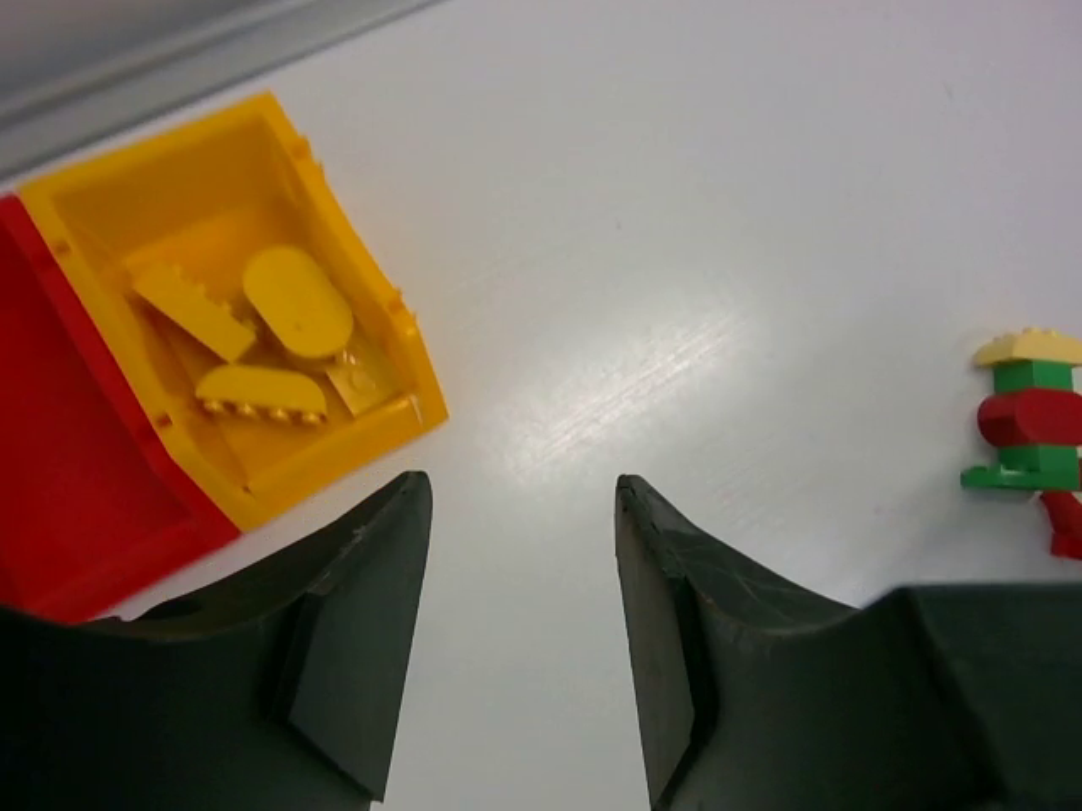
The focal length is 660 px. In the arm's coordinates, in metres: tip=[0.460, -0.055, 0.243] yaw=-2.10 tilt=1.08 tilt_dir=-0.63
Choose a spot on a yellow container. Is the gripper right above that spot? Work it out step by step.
Yellow container: at (227, 186)
Where the gripper would land: (459, 519)
Error right in the image: about -0.131 m
Error up in the image: about 0.174 m
Image right, in the arm's axes = (cos(yaw), sin(yaw)) = (cos(-2.10), sin(-2.10)) = (-0.505, -0.863)
Image up, in the arm's axes = (-sin(yaw), cos(yaw)) = (0.863, -0.505)
Move = error right * image right + error up * image up = -0.131 * (-0.505, -0.863) + 0.174 * (0.863, -0.505) = (0.216, 0.025) m
New position = tip + move = (0.460, -0.055) + (0.216, 0.025) = (0.676, -0.030) m
Length of the move = sqrt(0.216^2 + 0.025^2) = 0.217 m
Lined up (within 0.02 m)? 0.217 >= 0.02, so no
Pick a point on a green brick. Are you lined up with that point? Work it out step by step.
Green brick: at (1016, 375)
Where the gripper would land: (459, 519)
Error right in the image: about 0.373 m
Error up in the image: about 0.097 m
Image right, in the arm's axes = (cos(yaw), sin(yaw)) = (cos(-2.10), sin(-2.10)) = (-0.505, -0.863)
Image up, in the arm's axes = (-sin(yaw), cos(yaw)) = (0.863, -0.505)
Move = error right * image right + error up * image up = 0.373 * (-0.505, -0.863) + 0.097 * (0.863, -0.505) = (-0.105, -0.371) m
New position = tip + move = (0.460, -0.055) + (-0.105, -0.371) = (0.355, -0.426) m
Length of the move = sqrt((-0.105)^2 + (-0.371)^2) = 0.386 m
Lined up (within 0.02 m)? 0.386 >= 0.02, so no
